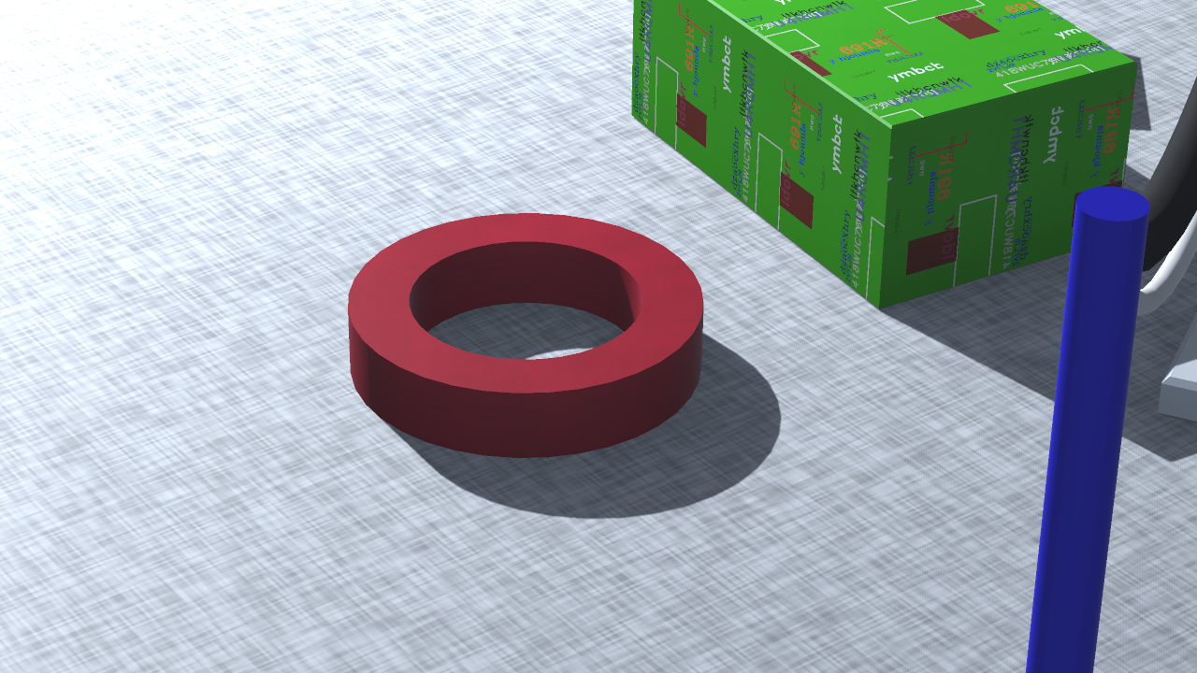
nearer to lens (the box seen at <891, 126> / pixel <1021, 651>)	pixel <1021, 651>
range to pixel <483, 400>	907 mm
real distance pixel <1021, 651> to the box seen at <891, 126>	205 mm
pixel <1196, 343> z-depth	951 mm
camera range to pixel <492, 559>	869 mm
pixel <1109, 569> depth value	868 mm
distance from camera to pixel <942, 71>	996 mm
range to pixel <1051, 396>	950 mm
